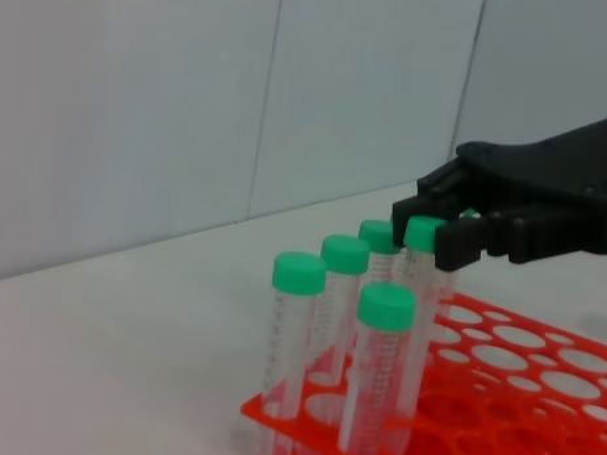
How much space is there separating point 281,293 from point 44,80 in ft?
0.905

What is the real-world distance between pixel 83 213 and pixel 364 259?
29.0cm

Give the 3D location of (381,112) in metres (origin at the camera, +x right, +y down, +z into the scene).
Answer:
(0.084, -0.124, 0.854)

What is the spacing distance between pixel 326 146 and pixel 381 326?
0.513 m

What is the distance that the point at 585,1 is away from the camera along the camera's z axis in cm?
90.7

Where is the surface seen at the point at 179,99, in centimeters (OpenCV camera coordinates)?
(-9.4, -9.8, 60.5)

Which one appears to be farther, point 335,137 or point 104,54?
point 335,137

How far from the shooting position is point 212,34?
2.004ft

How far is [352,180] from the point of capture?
2.792 feet

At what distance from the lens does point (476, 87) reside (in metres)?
0.991

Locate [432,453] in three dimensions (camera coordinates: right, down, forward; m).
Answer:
(0.054, 0.093, 0.336)

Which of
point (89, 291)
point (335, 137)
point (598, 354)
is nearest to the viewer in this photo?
point (598, 354)

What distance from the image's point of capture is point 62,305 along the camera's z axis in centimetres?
50.0

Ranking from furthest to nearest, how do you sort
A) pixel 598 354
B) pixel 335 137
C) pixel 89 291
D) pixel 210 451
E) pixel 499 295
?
1. pixel 335 137
2. pixel 499 295
3. pixel 89 291
4. pixel 598 354
5. pixel 210 451

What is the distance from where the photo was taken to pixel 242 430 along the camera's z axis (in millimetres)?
408

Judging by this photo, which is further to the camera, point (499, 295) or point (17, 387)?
point (499, 295)

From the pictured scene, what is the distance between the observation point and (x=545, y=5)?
3.057ft

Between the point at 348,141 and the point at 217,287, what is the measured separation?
0.990 feet

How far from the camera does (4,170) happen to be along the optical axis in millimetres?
501

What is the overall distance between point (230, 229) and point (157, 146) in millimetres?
117

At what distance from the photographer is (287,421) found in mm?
325

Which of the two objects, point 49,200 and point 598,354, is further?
point 49,200

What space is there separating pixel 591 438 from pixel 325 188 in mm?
483
